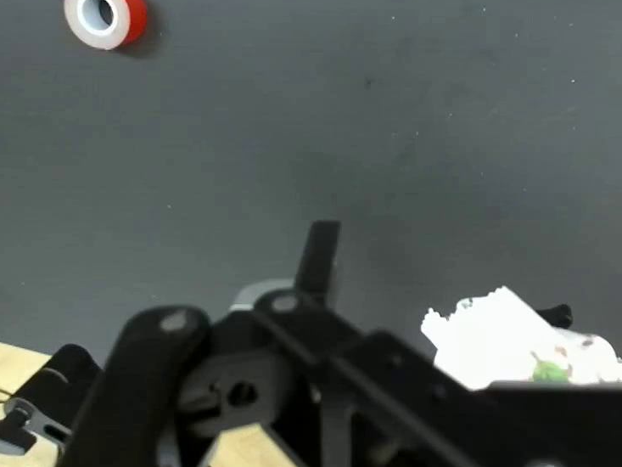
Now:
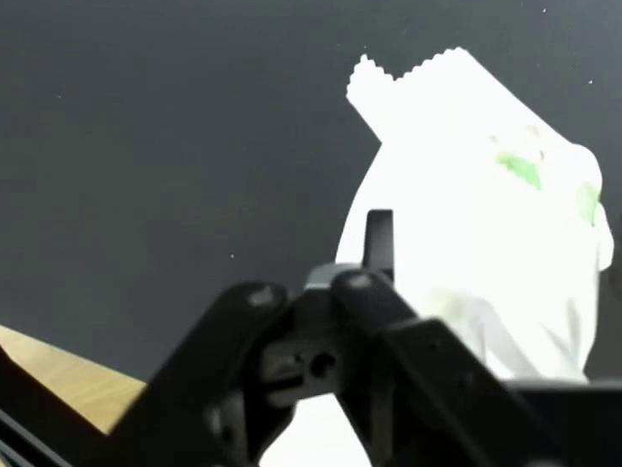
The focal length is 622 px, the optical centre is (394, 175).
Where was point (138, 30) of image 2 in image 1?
[223, 144]
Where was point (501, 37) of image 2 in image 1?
[536, 108]
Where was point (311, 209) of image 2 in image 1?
[392, 268]
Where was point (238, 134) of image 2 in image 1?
[320, 216]
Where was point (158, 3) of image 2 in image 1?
[235, 120]
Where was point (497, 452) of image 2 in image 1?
on the gripper
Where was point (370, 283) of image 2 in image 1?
on the gripper
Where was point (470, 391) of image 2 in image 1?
on the gripper
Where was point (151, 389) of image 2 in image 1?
on the gripper
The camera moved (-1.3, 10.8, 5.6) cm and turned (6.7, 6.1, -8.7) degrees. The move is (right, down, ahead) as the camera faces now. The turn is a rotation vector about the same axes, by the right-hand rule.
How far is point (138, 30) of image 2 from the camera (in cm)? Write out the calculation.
In image 1: (223, 144)
Lens distortion: small
Corrected for the turn = (223, 144) rotated by (-6.7, -6.1, 8.7) degrees = (151, 185)
Parallax in y = 185 - 30 = 155 px
Pixels from centre = 185 - 175 = 10 px
Depth = (focal length * move down - pixels from centre * move ahead) / parallax = (622 * 10.8 - 10 * 5.6) / 155 = (6717.6 - 56) / 155 = 6661.6 / 155 = 43.0 cm
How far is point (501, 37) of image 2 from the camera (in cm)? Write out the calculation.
In image 1: (536, 108)
Lens distortion: small
Corrected for the turn = (536, 108) rotated by (-6.7, -6.1, 8.7) degrees = (470, 198)
Parallax in y = 198 - 37 = 161 px
Pixels from centre = 198 - 175 = 23 px
Depth = (focal length * move down - pixels from centre * move ahead) / parallax = (622 * 10.8 - 23 * 5.6) / 161 = (6717.6 - 128.8) / 161 = 6588.8 / 161 = 40.9 cm
